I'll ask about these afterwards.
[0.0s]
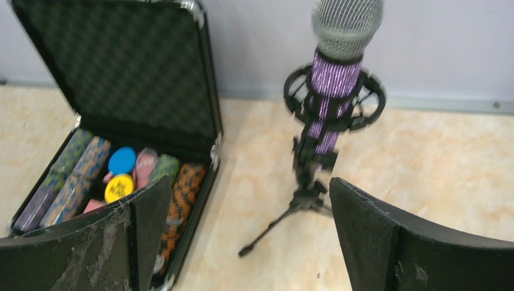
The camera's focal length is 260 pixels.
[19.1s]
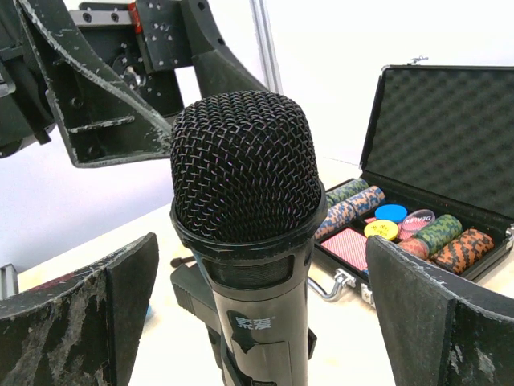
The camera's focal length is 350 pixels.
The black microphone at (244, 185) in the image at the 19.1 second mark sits 90 millimetres from the camera.
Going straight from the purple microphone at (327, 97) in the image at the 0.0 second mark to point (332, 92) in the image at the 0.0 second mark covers 6 millimetres.
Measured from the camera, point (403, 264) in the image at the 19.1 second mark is 109 millimetres away.
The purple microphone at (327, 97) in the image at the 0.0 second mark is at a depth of 238 millimetres.
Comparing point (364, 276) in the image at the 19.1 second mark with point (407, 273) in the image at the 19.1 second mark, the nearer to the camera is point (407, 273) in the image at the 19.1 second mark.
